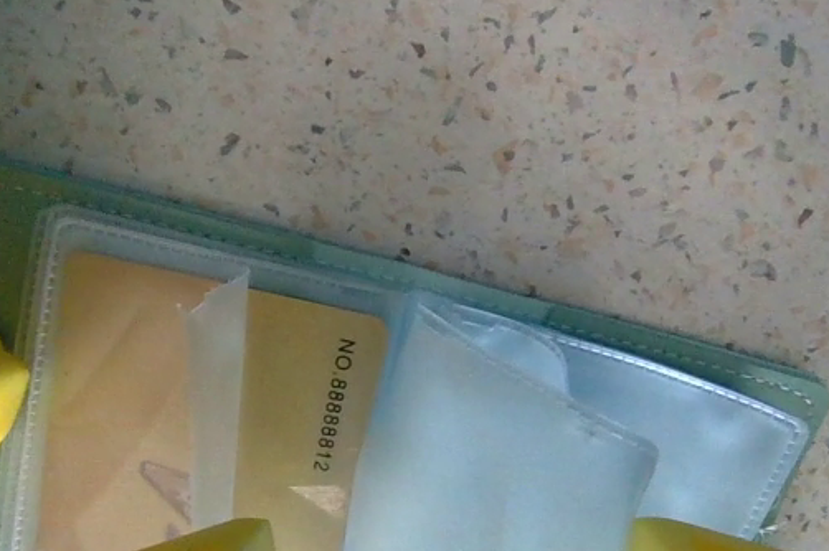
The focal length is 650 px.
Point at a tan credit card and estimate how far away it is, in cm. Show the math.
Pixel: (314, 357)
Endpoints: (234, 493), (346, 501)
Span in the image = √((346 − 234)² + (501 − 493)²) = 112 px
True span ≈ 2.1 cm
Depth = focal length × true span ÷ span in the image = 650 × 2.1 ÷ 112 = 12.2 cm
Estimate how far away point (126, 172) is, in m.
0.110
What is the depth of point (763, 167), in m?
0.116
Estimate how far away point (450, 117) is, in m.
0.111
